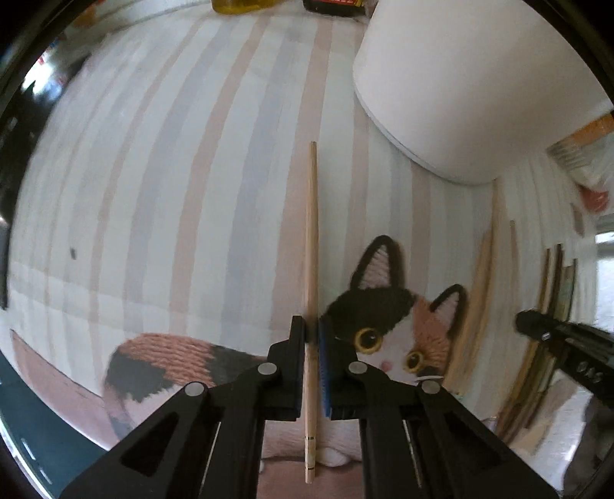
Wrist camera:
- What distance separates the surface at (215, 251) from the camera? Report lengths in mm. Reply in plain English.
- Roughly 121mm from the viewpoint.
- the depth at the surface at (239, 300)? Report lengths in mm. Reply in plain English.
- I'd say 121mm.
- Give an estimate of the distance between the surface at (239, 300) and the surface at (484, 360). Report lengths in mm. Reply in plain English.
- Roughly 194mm.
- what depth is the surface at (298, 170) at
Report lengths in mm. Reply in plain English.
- The camera is 131mm from the surface at (298, 170).
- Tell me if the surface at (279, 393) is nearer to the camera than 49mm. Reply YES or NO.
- NO.
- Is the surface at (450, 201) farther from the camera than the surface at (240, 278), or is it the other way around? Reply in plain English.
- Looks like the surface at (450, 201).
